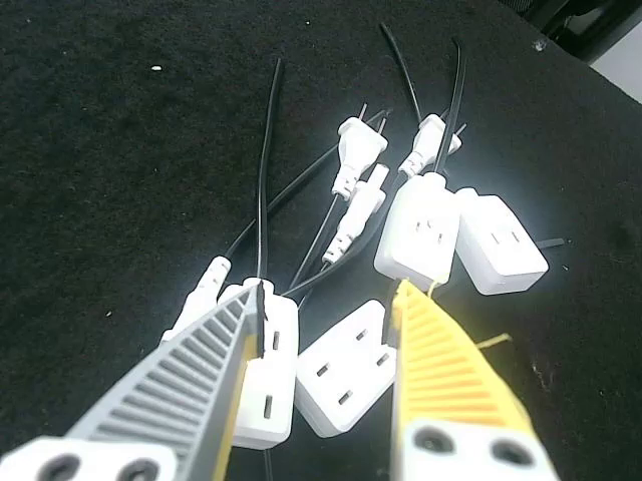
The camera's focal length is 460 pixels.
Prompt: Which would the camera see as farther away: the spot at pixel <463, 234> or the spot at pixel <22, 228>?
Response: spot at pixel <463, 234>

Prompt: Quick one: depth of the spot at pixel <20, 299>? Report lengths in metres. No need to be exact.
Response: 0.16

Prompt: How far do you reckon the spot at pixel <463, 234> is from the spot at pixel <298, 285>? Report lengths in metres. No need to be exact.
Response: 0.09

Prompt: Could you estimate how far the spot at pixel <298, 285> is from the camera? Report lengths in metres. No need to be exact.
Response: 0.19

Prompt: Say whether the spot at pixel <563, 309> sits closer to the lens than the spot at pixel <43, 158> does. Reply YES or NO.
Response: NO.

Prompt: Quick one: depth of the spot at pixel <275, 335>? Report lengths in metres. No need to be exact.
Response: 0.16

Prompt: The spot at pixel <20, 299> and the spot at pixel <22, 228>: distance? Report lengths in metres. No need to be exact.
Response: 0.03

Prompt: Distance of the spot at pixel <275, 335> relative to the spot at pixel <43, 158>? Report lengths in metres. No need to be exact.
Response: 0.12

